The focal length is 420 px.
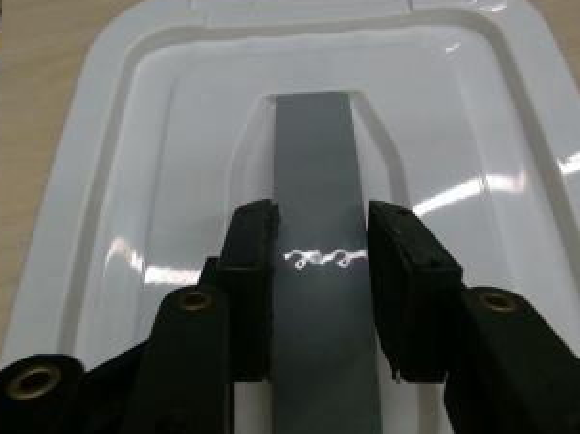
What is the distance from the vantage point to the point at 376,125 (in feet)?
0.61

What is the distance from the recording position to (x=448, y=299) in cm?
7.6

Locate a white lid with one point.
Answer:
(117, 178)

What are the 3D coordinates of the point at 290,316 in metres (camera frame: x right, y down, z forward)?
(0.000, 0.024, 0.099)

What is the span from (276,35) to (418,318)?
0.573 feet

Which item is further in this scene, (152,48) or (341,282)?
(152,48)

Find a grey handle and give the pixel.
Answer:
(314,150)

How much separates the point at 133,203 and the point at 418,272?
0.14 m

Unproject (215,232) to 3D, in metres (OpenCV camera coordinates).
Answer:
(-0.030, 0.006, 0.168)

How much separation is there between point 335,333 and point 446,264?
3.3 cm

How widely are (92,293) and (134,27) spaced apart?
0.14m

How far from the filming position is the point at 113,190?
0.18 m

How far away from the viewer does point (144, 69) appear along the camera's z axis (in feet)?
0.69

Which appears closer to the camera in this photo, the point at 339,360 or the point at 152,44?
the point at 339,360

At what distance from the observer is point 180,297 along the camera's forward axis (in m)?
0.07

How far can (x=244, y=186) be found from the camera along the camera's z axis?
6.80 inches

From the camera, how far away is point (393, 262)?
0.09 m

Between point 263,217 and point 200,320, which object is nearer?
point 200,320

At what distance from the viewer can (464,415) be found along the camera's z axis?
7.0 cm
